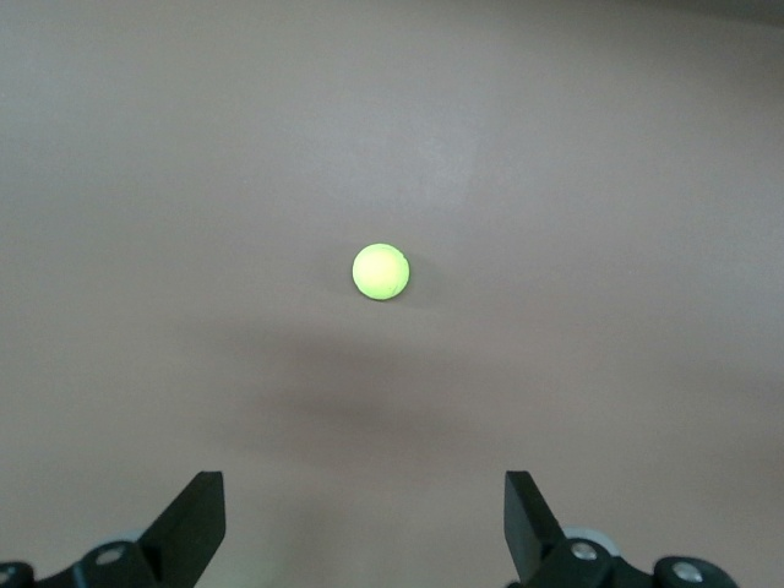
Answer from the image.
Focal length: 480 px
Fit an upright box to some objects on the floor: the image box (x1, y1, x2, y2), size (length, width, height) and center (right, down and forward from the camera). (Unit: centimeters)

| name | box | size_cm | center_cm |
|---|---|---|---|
| yellow-green tennis ball | [353, 244, 410, 300] | [6.5, 6.3, 3.9] | [-1.2, -2.6, 57.0] |

